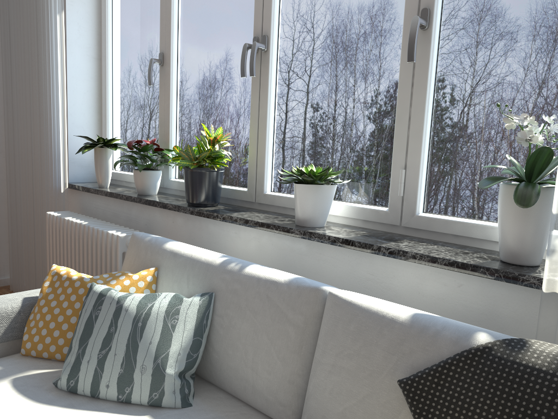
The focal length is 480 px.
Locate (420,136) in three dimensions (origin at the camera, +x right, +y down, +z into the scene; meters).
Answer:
(0.49, -0.28, 1.67)

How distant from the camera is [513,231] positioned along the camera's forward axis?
1.33 m

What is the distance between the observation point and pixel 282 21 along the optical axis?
83.4 inches

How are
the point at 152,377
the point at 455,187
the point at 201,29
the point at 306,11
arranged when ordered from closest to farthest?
the point at 152,377
the point at 455,187
the point at 306,11
the point at 201,29

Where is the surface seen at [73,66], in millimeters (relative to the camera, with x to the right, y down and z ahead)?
(-1297, -957, 3054)

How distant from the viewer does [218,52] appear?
7.94ft

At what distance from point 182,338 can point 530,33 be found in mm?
1393

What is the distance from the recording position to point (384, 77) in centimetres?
180

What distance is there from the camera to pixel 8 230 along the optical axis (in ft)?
12.2

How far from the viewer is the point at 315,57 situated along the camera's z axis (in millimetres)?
2009

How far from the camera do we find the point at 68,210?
9.97 ft

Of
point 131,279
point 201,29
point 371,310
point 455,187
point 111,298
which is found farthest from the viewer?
point 201,29

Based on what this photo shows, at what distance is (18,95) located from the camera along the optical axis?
11.1 ft

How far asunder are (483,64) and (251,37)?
111 cm

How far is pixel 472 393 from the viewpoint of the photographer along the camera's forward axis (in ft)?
3.29

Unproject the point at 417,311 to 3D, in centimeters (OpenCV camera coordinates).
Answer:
(34, 23, 120)

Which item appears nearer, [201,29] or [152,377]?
[152,377]

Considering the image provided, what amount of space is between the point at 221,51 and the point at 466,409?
1984mm

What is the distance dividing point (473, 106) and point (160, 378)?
130 centimetres

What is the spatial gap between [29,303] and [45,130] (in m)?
1.67

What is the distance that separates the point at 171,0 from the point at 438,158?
5.71 ft

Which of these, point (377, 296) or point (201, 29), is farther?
point (201, 29)

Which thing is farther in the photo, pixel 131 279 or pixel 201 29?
pixel 201 29
